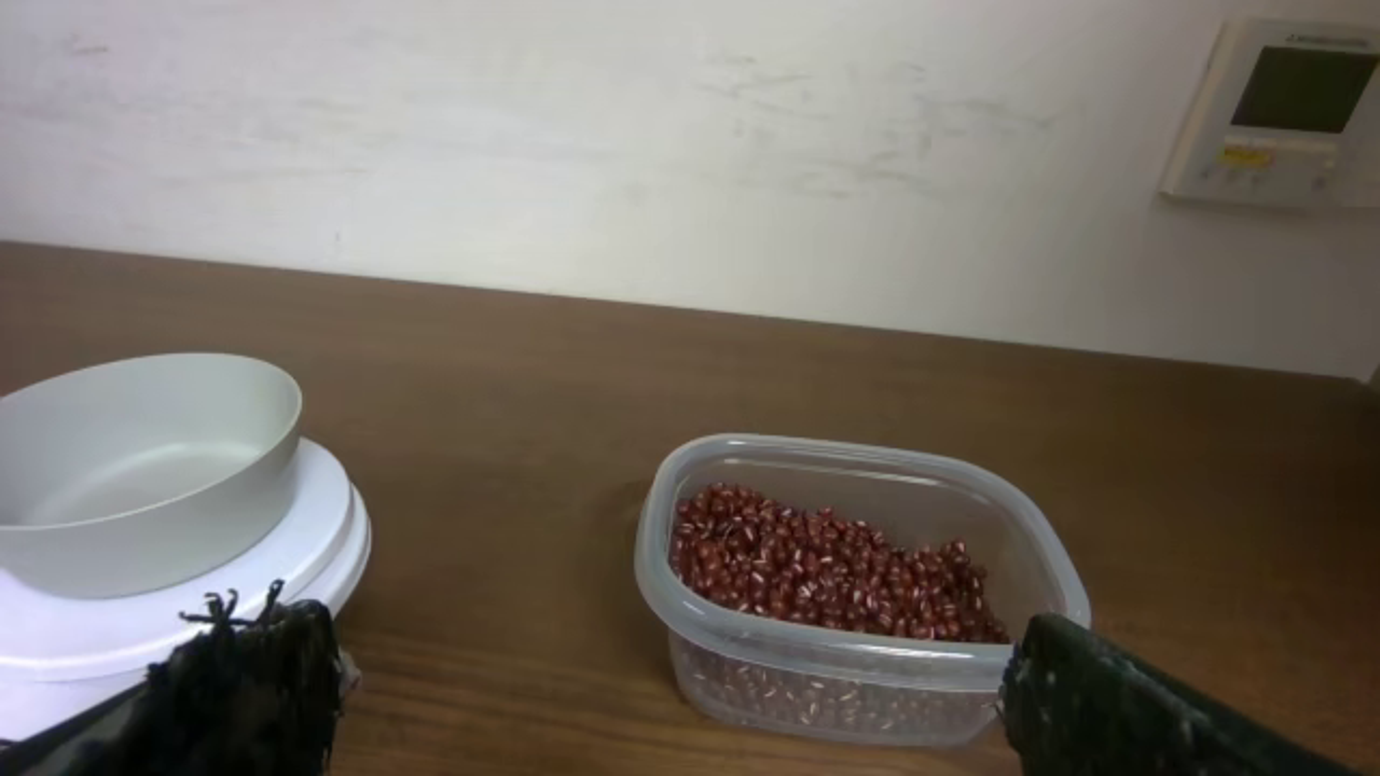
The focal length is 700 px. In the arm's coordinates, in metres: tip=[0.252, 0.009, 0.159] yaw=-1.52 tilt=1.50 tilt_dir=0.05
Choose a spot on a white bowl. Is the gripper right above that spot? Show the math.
White bowl: pixel (145, 440)
Where the gripper would land: below the image
Error right in the image ≈ -0.239 m
Error up in the image ≈ 0.197 m
Image right, in the arm's axes = (cos(yaw), sin(yaw)) = (cos(-1.52), sin(-1.52)) = (0.051, -0.999)
Image up, in the arm's axes = (-sin(yaw), cos(yaw)) = (0.999, 0.051)
Move = error right × image right + error up × image up = -0.239 × (0.051, -0.999) + 0.197 × (0.999, 0.051) = (0.185, 0.249) m
Goal = tip + move = (0.252, 0.009) + (0.185, 0.249) = (0.437, 0.258) m
Length of the move = √(0.185² + 0.249²) = 0.310 m
Lined up (within 0.02 m)? 0.310 ≥ 0.02, so no
